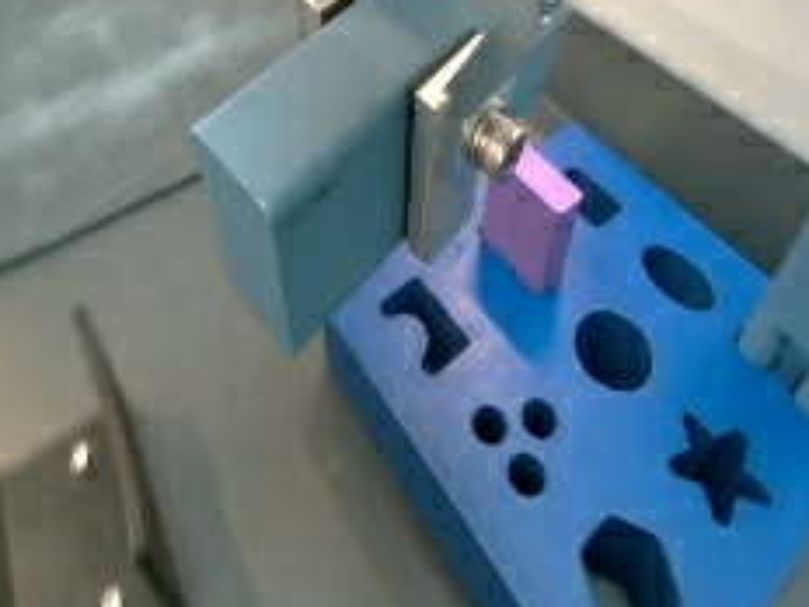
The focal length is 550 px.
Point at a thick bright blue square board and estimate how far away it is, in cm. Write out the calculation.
Location: (615, 420)
Opposite edges: (442, 543), (738, 357)
Size in the image = √((738 − 442)² + (543 − 357)²) = 350 px
True size ≈ 18.2 cm
Distance = focal length × true size / size in the image = 550 × 18.2 / 350 = 28.6 cm
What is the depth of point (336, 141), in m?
0.10
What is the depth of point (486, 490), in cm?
26.5
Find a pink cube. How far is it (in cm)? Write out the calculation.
Location: (531, 218)
Opposite edges: (503, 254), (572, 185)
Size in the image = √((572 − 503)² + (254 − 185)²) = 98 px
True size ≈ 5.4 cm
Distance = focal length × true size / size in the image = 550 × 5.4 / 98 = 30.3 cm
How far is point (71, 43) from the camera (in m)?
0.43
